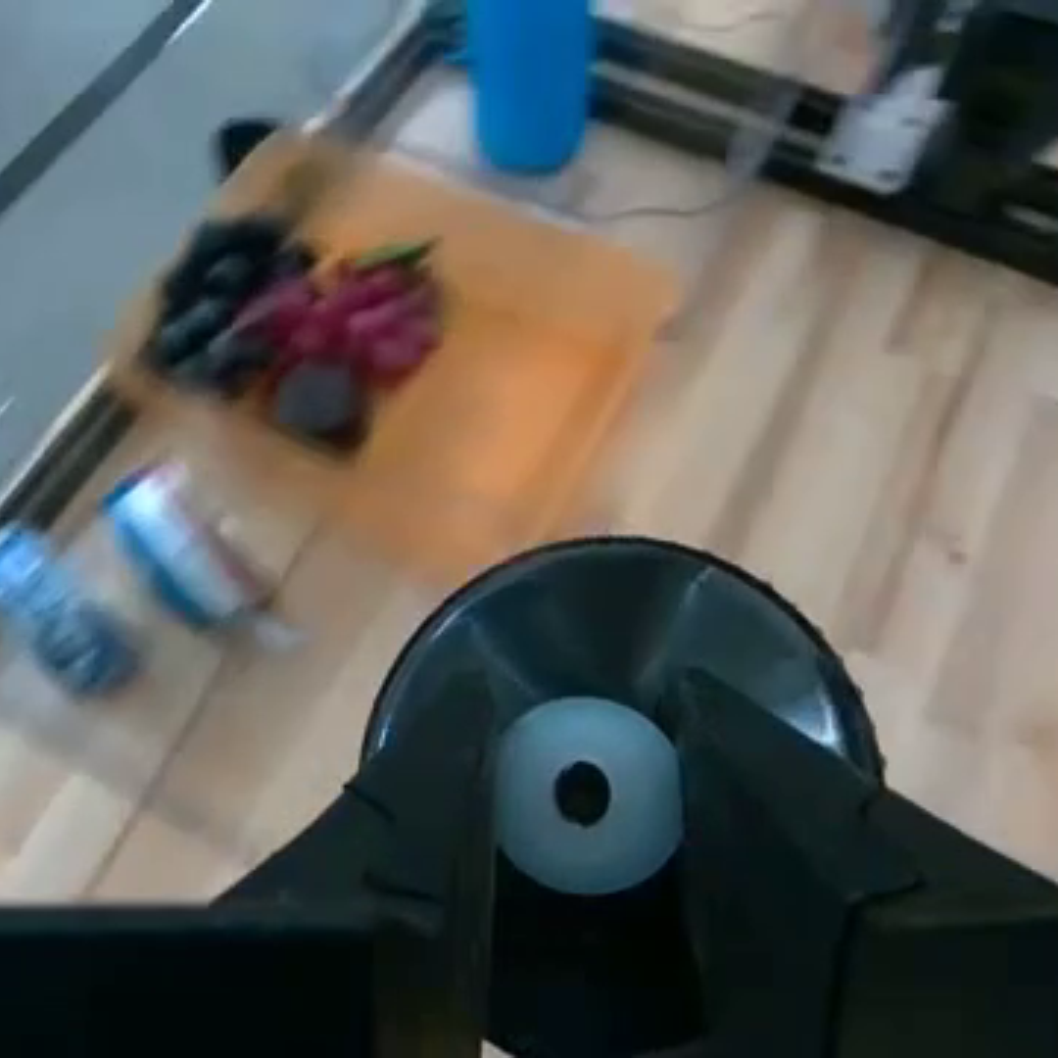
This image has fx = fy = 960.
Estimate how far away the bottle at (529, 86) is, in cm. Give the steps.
Physical size ≈ 6.9 cm
Endpoints: (474, 86), (589, 86)
Apparent size = 589 - 474 = 115 px
Distance from the camera = focal length × physical size / apparent size = 960 × 6.9 / 115 = 57.6 cm
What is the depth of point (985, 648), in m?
0.48
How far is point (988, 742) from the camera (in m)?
0.46
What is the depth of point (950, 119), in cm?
54.3
